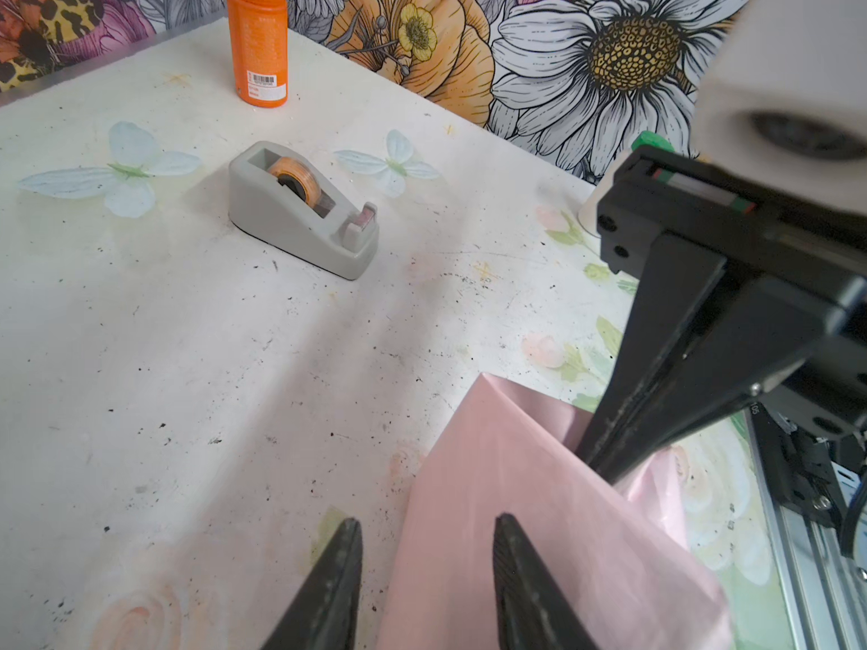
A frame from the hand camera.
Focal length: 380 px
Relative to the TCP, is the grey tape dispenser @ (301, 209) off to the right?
no

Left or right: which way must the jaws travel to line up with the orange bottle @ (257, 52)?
Should be left.

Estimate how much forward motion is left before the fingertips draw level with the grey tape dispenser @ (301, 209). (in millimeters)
Something like 236 millimeters.

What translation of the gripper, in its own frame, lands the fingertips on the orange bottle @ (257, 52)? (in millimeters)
Go 162 millimeters left, 144 millimeters up and 381 millimeters forward.

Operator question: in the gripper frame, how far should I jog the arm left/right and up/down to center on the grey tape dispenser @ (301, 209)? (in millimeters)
You'd move 95 millimeters left and 31 millimeters up.

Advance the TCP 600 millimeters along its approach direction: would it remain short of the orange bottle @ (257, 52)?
no

